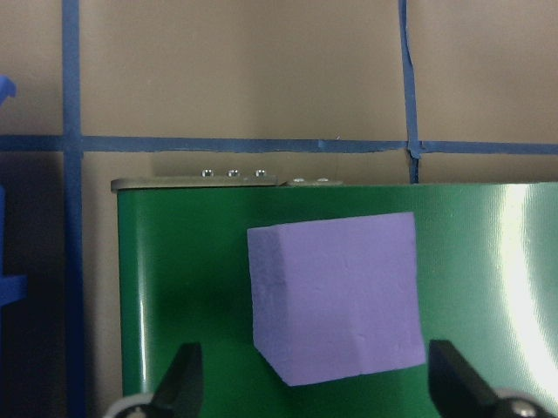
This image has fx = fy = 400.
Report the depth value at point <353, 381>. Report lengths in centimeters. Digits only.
21.6
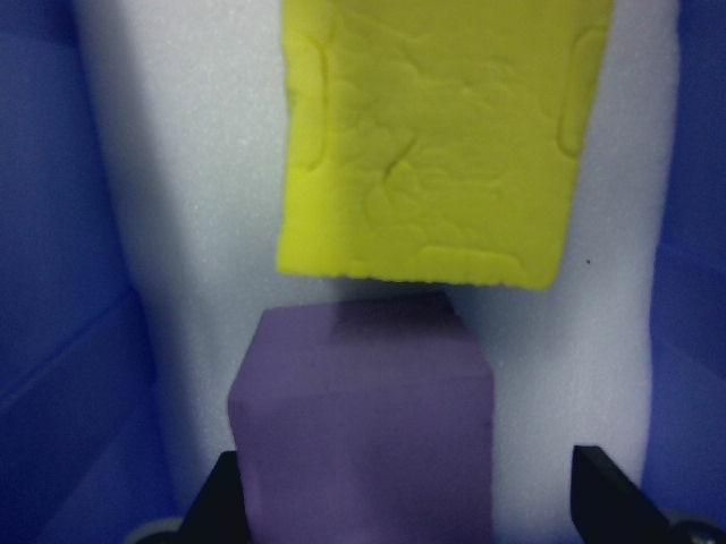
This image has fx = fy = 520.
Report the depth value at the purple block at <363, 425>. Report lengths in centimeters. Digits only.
11.6
